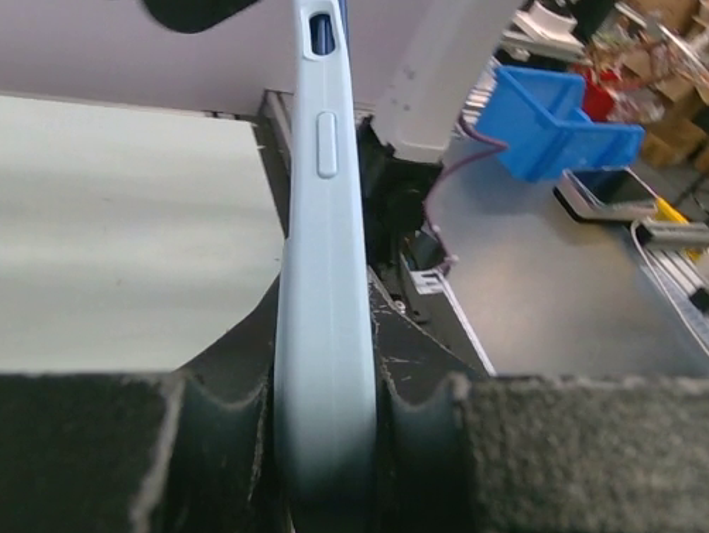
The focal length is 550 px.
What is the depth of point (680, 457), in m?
0.032
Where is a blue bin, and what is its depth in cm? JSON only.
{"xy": [533, 112], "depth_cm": 80.0}
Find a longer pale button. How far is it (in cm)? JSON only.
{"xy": [328, 156], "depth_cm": 9.7}
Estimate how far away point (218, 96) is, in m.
0.782
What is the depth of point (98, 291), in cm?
46.1
